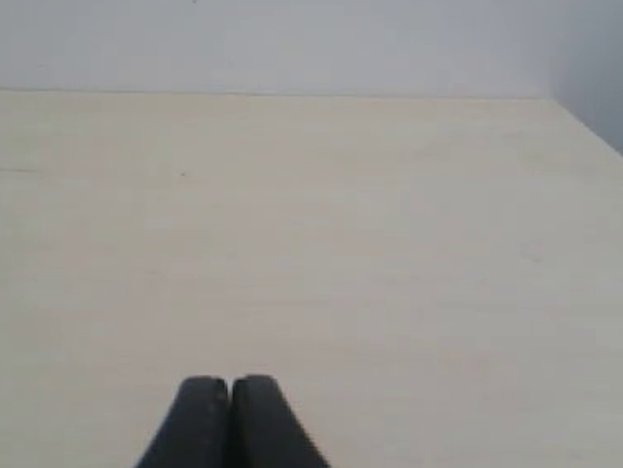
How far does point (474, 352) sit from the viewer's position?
0.448 meters

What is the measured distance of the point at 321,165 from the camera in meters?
0.610

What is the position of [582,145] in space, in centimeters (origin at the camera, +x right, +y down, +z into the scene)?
(21.9, -7.3, 70.0)

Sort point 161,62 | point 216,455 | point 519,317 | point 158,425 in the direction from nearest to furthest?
point 216,455 < point 158,425 < point 519,317 < point 161,62

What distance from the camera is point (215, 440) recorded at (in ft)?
0.314

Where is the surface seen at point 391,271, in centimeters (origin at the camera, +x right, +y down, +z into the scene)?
(4.7, 2.2, 50.2)

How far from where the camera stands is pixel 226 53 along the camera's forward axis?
0.675m

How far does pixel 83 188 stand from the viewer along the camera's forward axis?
0.536m

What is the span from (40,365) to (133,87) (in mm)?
343

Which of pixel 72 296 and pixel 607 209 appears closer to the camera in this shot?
pixel 72 296

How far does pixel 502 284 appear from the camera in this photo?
506mm

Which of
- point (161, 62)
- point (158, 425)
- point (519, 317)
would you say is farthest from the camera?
point (161, 62)

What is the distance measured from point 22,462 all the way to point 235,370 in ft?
0.365

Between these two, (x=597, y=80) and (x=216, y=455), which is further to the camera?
(x=597, y=80)

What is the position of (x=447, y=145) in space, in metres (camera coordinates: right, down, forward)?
(0.107, -0.071, 0.666)

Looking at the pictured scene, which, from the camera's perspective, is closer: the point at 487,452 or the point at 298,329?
the point at 487,452

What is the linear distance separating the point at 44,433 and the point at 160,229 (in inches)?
6.98

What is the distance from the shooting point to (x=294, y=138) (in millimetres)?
643

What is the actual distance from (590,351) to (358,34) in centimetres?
34.0

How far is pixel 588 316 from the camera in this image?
493mm

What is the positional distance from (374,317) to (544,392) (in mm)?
92

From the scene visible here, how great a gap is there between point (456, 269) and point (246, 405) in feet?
1.374

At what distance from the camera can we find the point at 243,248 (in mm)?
500
